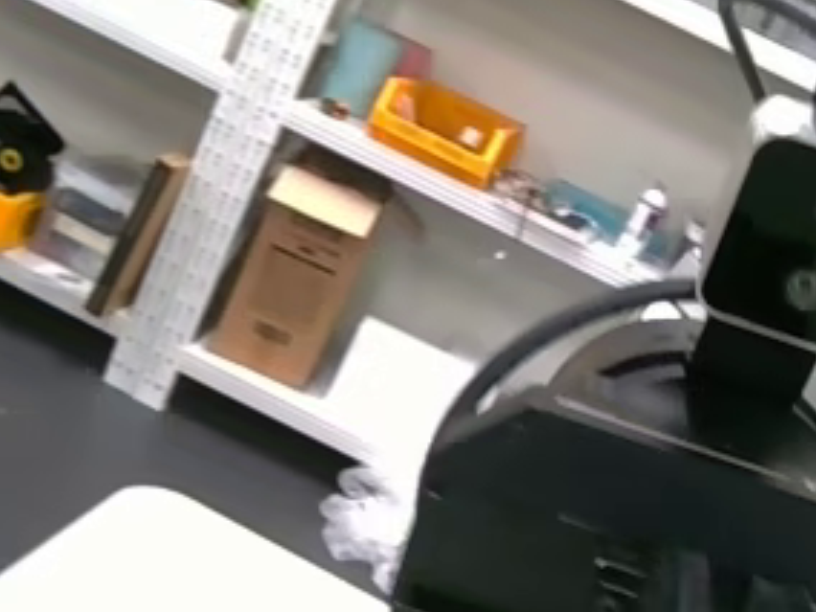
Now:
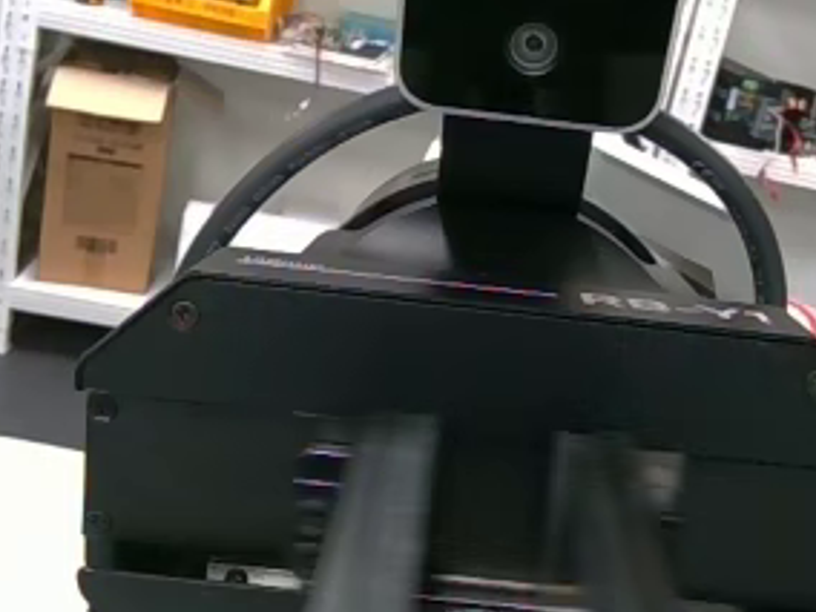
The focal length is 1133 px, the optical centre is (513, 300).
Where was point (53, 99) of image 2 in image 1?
[274, 192]
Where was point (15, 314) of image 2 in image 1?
[180, 377]
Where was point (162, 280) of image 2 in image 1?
[320, 381]
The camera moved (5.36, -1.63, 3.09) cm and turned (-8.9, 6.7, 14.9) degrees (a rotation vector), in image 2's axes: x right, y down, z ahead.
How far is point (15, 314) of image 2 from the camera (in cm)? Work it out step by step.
In image 1: (180, 377)
Lens distortion: small
Without the rotation = (180, 377) rotated by (8.9, -6.7, -14.9) degrees = (43, 306)
Disparity in x = 43 - 15 = 28 px
Pixels from centre = 43 - 513 = -470 px
Depth = (focal length * move right - pixels from centre * move ahead) / disparity = (1133 * 5.36 - (-470) * 3.09) / 28 = (6072.88 - (-1452.3)) / 28 = 7525.18 / 28 = 268.8 cm
